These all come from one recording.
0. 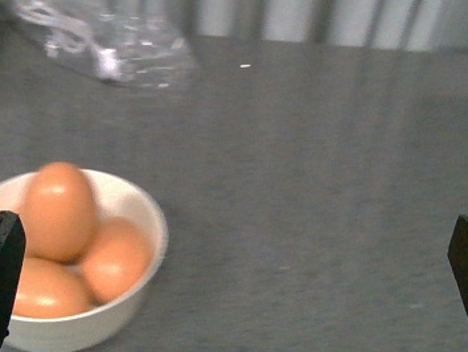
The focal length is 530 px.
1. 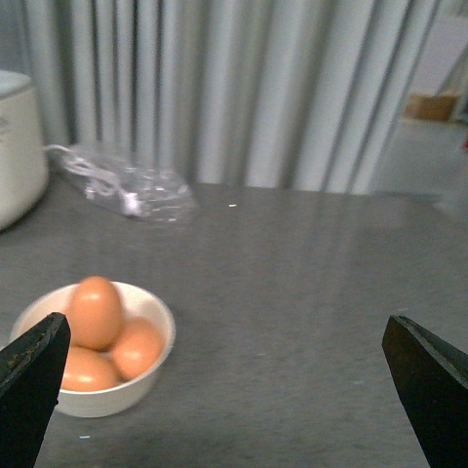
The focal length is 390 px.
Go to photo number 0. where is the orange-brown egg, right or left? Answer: left
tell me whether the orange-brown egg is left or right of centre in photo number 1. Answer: left
